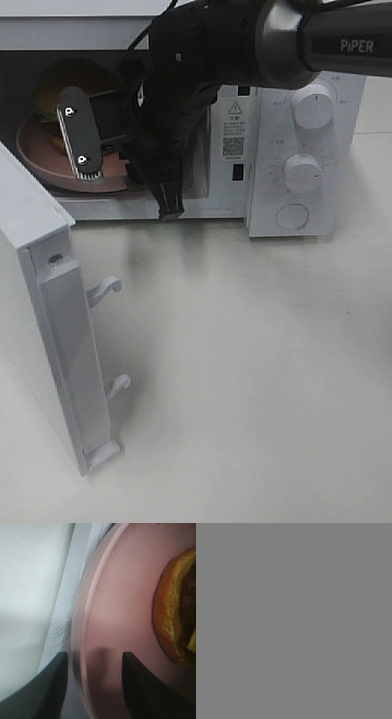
From the wrist camera, does the burger at (190,609) show up left or right of the gripper? Answer: Right
How far must the jaws travel forward to reach the level of the burger at (190,609)? Answer: 42 millimeters
